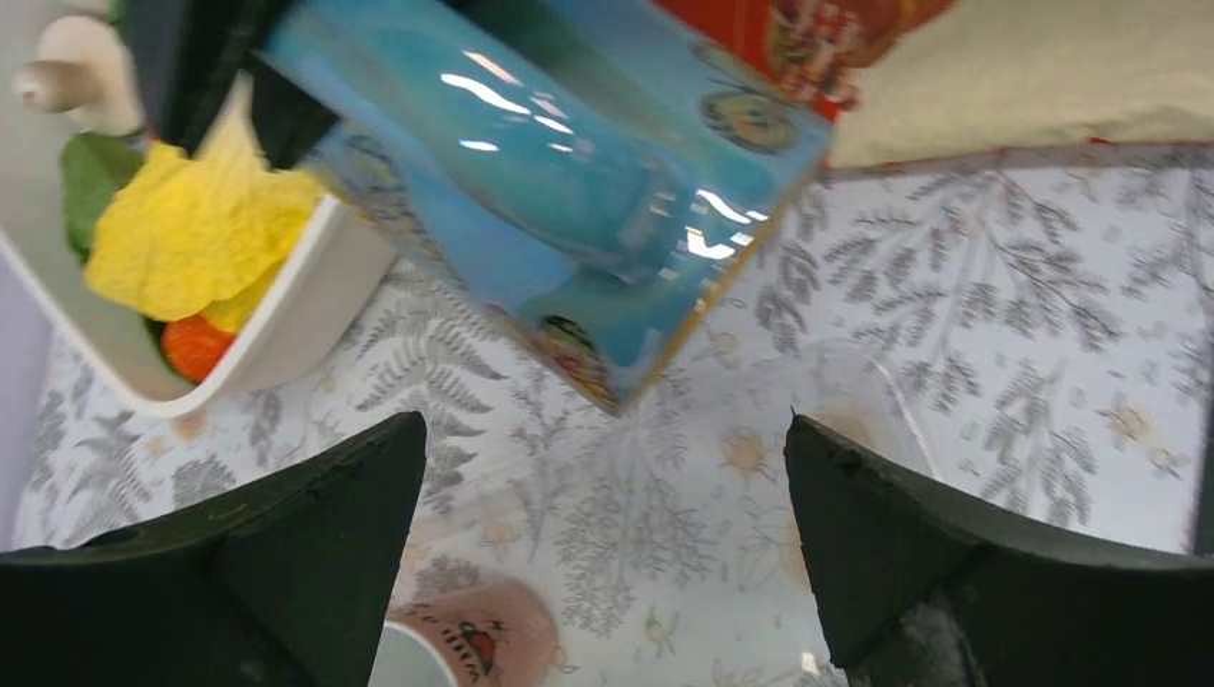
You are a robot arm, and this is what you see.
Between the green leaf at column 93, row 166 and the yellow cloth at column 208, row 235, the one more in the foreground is the yellow cloth.
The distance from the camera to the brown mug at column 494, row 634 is 24 cm.
